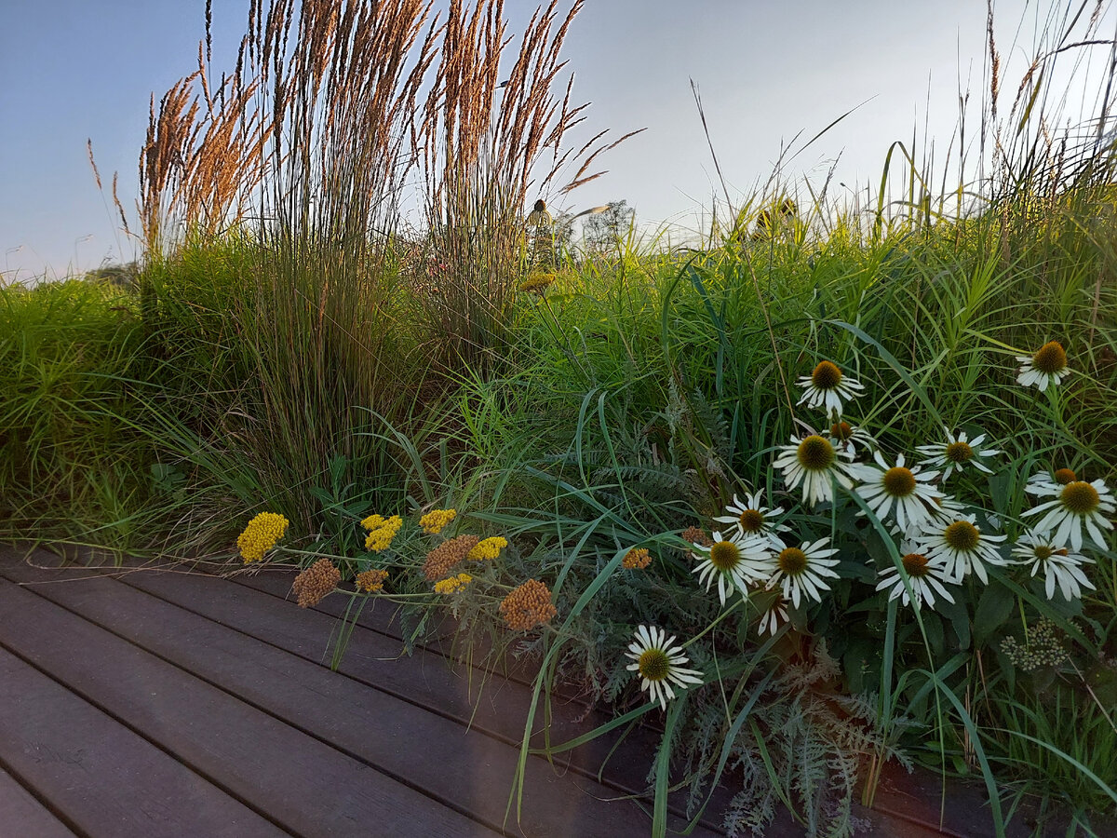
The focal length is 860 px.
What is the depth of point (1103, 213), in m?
1.271
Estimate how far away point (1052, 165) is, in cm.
136.0
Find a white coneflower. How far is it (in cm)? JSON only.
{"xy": [957, 453], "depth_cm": 96.2}
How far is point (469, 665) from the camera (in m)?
1.222
